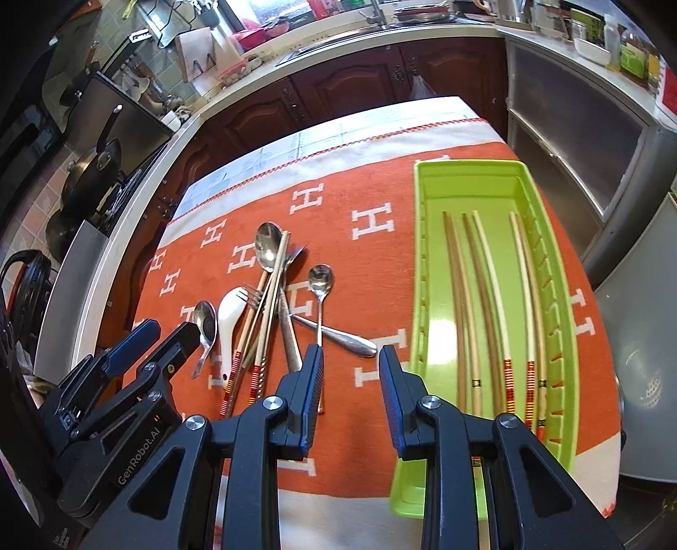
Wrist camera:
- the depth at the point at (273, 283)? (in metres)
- Approximately 0.265 m.
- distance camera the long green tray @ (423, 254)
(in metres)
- Maybe 0.200 m.
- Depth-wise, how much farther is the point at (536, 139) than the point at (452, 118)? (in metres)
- Something like 0.218 m.
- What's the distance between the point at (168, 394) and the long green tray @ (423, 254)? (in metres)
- About 0.198 m.
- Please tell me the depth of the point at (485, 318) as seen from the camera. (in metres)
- Around 0.193 m.
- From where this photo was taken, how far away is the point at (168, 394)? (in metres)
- Somewhere near 0.101 m.
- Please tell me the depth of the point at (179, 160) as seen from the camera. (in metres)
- It's about 0.599 m away.
